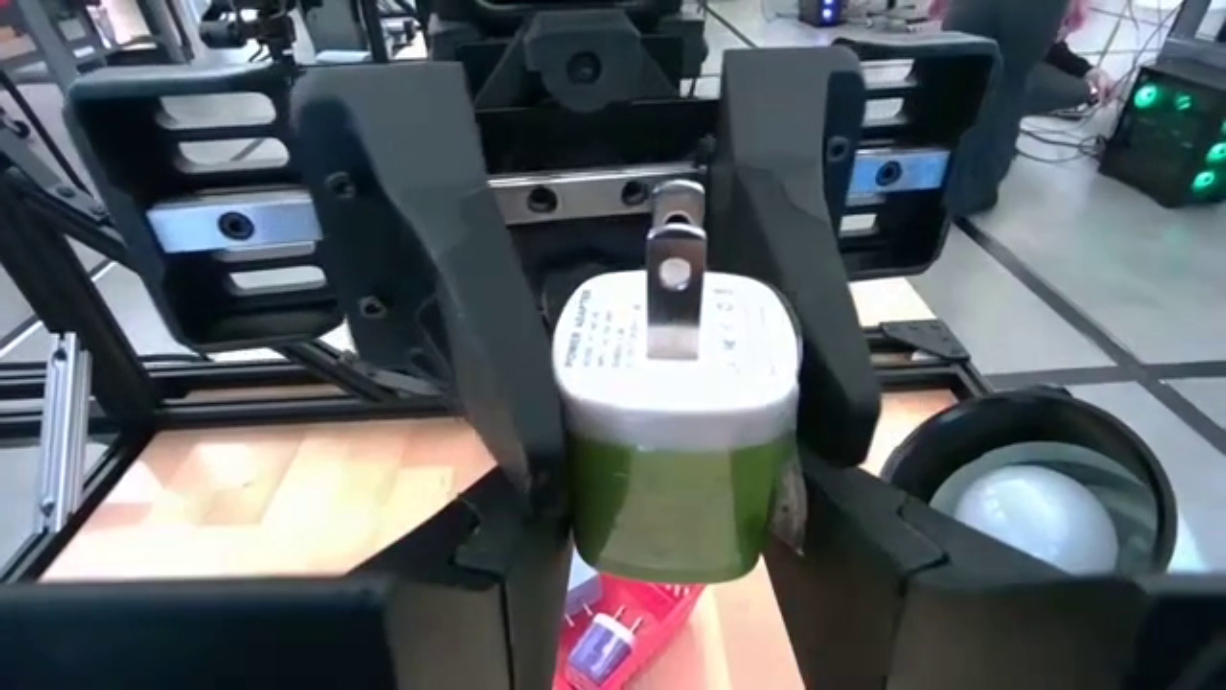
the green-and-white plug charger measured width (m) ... 0.03
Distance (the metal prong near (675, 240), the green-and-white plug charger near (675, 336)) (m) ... 0.01
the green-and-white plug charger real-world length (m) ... 0.05
